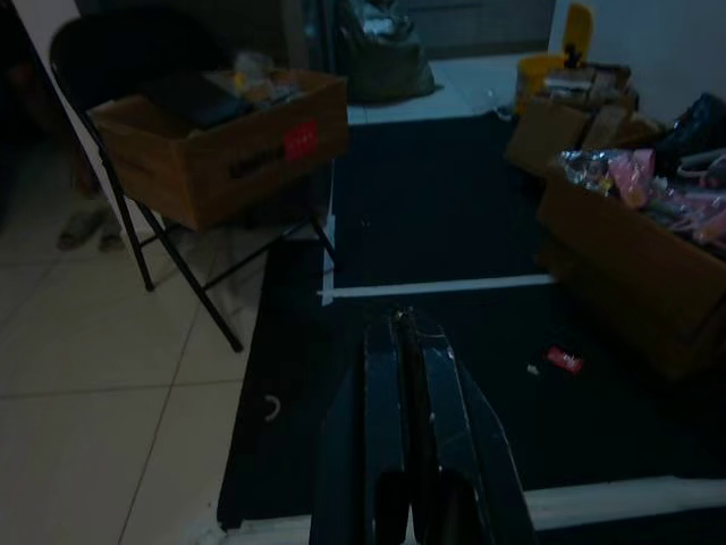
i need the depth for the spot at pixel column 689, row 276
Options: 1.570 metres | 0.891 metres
0.891 metres
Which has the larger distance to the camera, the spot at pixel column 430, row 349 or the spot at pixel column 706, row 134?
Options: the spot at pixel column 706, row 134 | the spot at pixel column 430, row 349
the spot at pixel column 706, row 134
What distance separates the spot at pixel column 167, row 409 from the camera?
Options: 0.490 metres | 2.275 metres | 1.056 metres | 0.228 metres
1.056 metres
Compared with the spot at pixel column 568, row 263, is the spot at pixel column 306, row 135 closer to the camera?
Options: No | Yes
Yes
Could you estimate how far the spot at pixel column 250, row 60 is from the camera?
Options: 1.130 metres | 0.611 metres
1.130 metres
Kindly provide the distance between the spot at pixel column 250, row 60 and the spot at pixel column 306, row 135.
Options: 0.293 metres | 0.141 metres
0.293 metres
